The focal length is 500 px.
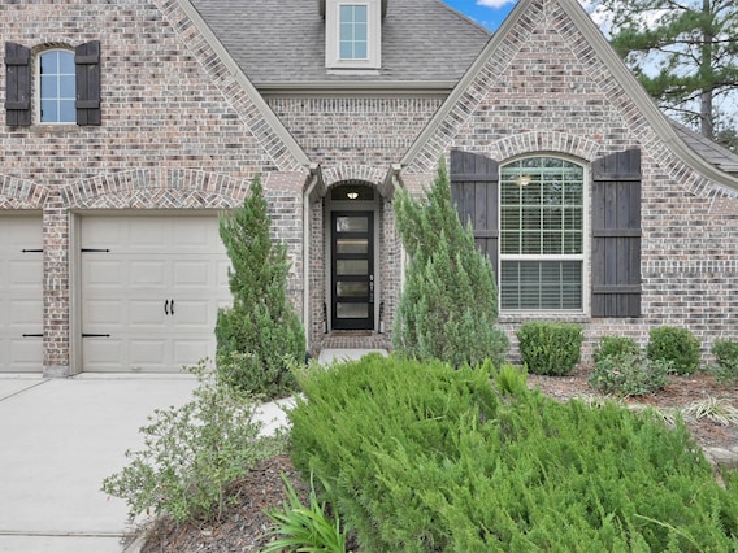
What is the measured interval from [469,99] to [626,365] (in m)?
4.28

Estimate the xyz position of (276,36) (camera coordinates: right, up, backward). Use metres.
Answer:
(-1.96, 5.05, -10.49)

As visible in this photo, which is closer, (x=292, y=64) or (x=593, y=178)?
(x=593, y=178)

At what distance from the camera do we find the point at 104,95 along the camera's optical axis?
7.21 meters

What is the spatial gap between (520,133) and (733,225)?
3383 mm

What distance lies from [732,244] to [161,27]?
8.90m

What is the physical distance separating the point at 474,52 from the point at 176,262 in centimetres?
715

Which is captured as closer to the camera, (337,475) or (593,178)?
(337,475)

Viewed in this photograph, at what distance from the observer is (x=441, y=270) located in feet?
16.7

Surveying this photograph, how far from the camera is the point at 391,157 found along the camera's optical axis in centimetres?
914

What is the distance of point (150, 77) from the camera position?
7.21 metres

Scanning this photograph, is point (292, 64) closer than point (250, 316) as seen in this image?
No

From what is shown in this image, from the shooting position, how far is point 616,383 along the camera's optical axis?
18.2 ft

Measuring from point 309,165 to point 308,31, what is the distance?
15.7ft

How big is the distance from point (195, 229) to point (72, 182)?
1892mm

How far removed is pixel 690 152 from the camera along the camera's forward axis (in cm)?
739

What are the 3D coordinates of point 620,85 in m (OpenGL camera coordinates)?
(3.69, 2.82, -7.47)

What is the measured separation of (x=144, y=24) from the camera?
23.4ft

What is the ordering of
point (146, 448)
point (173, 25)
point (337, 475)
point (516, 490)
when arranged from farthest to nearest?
point (173, 25) > point (146, 448) > point (337, 475) > point (516, 490)

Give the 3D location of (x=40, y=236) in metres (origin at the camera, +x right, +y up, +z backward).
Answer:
(-5.00, 0.61, -7.49)

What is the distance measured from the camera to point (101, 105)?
7.22 meters

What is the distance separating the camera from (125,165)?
287 inches

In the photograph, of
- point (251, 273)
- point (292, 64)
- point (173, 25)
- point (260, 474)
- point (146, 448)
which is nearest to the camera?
point (260, 474)
